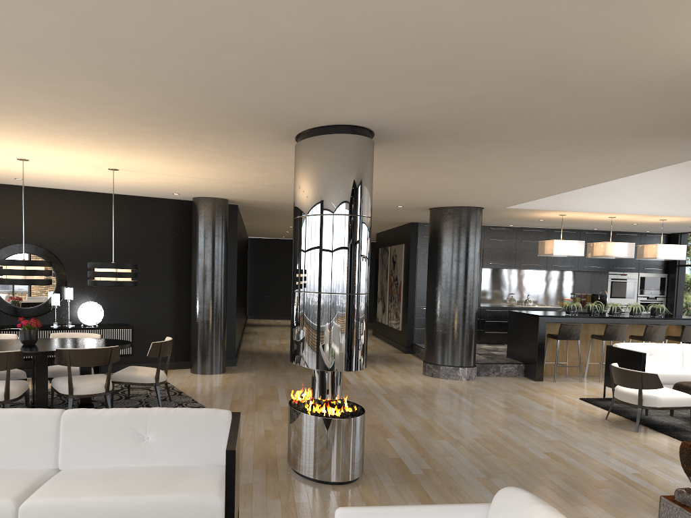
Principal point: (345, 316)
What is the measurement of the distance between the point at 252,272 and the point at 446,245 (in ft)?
38.0

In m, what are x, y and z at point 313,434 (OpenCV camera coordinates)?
(-0.25, 0.92, 4.63)

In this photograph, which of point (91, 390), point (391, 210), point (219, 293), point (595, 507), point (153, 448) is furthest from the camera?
point (391, 210)

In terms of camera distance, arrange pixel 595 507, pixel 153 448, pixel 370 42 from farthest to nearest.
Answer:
pixel 595 507 → pixel 153 448 → pixel 370 42

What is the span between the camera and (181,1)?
245cm

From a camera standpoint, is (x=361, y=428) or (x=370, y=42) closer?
(x=370, y=42)

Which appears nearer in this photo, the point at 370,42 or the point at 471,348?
the point at 370,42

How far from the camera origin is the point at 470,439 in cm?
604

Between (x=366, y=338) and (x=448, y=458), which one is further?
(x=448, y=458)

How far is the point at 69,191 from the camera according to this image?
8.69 m

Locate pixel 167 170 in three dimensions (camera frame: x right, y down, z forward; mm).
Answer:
(-2022, -1644, 6748)

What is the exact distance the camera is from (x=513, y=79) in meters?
3.28

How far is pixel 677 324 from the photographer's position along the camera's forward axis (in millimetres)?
9862

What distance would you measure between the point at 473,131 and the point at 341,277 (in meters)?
1.49

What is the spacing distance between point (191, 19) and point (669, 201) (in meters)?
9.25

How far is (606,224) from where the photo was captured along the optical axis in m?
11.6

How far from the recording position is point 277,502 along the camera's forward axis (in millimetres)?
4231

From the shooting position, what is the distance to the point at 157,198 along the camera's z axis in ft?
30.6

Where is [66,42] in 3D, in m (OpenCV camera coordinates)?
(-1.38, -1.35, 2.94)

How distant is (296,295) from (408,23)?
2531 millimetres

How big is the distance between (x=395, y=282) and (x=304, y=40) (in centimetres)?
1076

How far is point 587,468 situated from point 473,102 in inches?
131

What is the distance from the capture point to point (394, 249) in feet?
44.7
